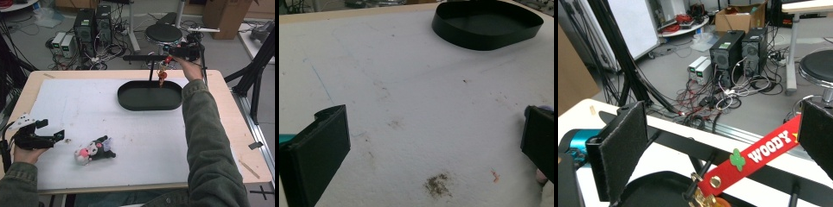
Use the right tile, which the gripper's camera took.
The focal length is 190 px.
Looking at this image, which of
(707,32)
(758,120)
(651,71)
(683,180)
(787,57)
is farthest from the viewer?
(707,32)

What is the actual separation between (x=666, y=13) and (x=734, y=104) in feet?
6.61

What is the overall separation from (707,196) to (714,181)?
1.2cm

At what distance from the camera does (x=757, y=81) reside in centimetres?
157.7

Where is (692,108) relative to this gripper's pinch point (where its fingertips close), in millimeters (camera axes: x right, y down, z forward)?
(-36, 31, 1385)

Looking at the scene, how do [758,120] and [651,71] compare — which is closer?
[758,120]

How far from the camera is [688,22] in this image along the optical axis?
2638 millimetres

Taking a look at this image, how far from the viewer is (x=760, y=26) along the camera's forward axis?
7.703ft

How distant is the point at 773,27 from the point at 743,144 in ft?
8.14

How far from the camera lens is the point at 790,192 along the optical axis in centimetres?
12.9

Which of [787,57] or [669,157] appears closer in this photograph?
[669,157]

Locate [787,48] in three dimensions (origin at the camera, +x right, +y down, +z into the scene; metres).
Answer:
(0.965, -0.579, 1.904)

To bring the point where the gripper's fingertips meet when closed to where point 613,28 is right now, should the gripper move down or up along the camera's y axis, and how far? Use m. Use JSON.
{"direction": "up", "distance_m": 0.473}

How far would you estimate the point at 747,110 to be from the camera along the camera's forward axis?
134.6 centimetres

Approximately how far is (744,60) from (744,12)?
1112 mm

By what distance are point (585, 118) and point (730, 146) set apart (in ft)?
1.41

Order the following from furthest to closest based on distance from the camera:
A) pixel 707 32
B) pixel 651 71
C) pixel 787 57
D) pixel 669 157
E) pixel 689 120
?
pixel 707 32
pixel 651 71
pixel 787 57
pixel 689 120
pixel 669 157

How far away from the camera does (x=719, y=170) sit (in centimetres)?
13.3

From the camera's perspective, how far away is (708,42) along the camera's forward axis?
7.935 ft

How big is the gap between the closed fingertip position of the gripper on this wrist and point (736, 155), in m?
0.04

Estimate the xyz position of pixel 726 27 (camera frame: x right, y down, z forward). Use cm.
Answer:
(40.3, -97.3, 236.7)

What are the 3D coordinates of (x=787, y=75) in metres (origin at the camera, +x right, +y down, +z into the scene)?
(0.735, -0.225, 1.466)

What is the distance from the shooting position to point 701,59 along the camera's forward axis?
1773 millimetres

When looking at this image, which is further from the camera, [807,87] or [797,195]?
[807,87]

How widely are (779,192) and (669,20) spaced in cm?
282.3

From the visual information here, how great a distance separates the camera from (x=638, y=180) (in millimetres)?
333

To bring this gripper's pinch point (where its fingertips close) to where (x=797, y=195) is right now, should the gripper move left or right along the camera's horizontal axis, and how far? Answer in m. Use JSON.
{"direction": "right", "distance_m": 0.055}
